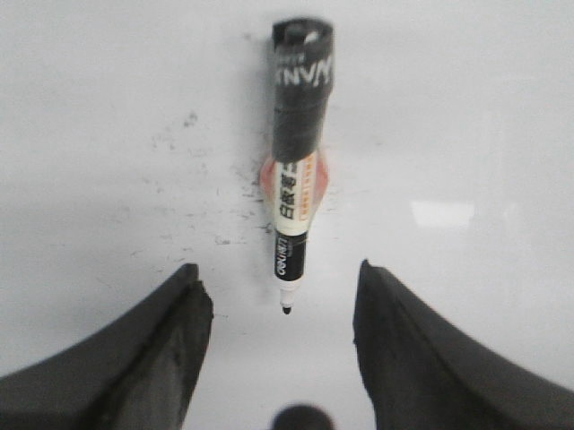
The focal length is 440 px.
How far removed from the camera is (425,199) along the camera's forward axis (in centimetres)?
20.8

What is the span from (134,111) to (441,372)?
0.498 ft

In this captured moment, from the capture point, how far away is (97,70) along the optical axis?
16.9 cm

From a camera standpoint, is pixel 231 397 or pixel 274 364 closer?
pixel 274 364

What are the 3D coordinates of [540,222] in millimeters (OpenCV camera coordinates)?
(123, 13, 216)

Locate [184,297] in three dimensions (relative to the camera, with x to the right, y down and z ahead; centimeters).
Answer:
(-2.4, 2.4, 10.2)

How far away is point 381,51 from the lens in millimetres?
164

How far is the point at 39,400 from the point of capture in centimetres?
5.8

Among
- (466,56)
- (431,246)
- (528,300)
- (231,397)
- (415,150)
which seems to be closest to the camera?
(466,56)

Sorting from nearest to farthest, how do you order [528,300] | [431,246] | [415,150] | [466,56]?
[466,56] < [415,150] < [431,246] < [528,300]

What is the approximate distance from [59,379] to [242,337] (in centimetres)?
21.6

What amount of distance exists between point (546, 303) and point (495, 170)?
4.19 inches

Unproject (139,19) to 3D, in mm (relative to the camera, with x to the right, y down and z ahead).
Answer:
(-52, -62, 157)

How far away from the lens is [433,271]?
0.237 m

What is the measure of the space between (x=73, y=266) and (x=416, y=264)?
18.2 cm

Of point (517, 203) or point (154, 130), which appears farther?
point (517, 203)

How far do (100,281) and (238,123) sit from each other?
0.127 meters

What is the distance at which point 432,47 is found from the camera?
16.3cm

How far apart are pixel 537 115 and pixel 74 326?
26.8 centimetres

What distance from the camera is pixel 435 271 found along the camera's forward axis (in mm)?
237

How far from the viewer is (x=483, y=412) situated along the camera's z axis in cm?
6.0

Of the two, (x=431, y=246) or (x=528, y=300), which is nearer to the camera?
(x=431, y=246)

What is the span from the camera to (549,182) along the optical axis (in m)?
0.201
